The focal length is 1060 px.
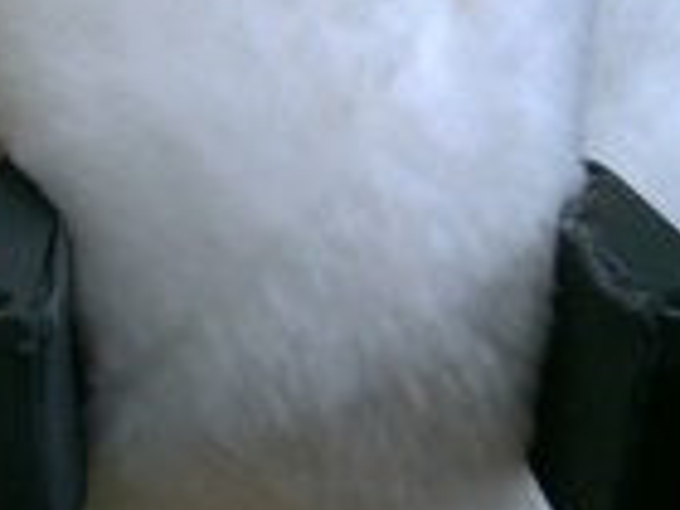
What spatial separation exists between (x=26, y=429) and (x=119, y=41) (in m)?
0.031

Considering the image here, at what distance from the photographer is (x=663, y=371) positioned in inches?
2.96

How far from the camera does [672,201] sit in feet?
0.356

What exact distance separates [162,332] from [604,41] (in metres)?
0.048

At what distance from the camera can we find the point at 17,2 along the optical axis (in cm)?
8.1

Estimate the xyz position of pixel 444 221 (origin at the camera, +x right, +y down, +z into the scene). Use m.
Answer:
(0.008, -0.003, 0.085)

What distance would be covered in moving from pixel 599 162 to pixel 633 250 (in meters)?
0.020

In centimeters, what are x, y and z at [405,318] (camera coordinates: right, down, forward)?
(0.5, 0.5, 8.6)

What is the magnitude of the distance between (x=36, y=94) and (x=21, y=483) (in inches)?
1.21

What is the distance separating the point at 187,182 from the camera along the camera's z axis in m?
0.083

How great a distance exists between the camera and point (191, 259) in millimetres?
84

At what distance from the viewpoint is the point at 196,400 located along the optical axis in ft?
0.286

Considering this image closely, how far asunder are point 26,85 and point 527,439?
0.052 metres

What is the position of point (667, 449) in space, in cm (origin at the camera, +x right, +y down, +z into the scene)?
(2.2, 1.3, 7.7)

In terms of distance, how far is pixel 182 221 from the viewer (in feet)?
0.274

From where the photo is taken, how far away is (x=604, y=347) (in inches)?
3.18

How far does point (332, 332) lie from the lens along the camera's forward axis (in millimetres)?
85
